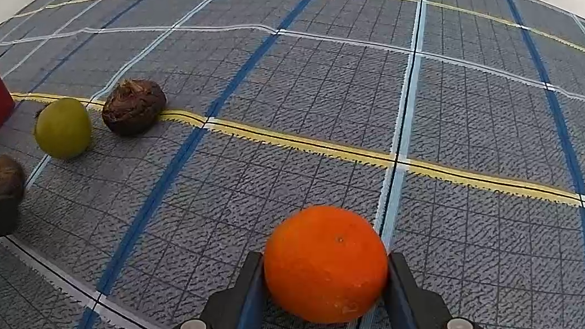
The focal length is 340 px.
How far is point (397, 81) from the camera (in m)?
0.20
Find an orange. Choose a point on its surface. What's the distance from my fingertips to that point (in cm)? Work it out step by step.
Where the fingertips would meet: pixel (325, 269), depth ≈ 12.9 cm
Orange: pixel (326, 263), depth ≈ 9.8 cm
Ahead = object depth - fingertip depth = 9.8 - 12.9 = -3.1 cm
Right of the fingertips ≈ 0.0 cm
Down from the fingertips ≈ -1.1 cm
Total distance = sqrt(ahead^2 + right^2 + down^2) = sqrt((-3.1)^2 + 0.0^2 + (-1.1)^2) = 3.3 cm
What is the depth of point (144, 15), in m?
0.29
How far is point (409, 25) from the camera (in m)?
0.26
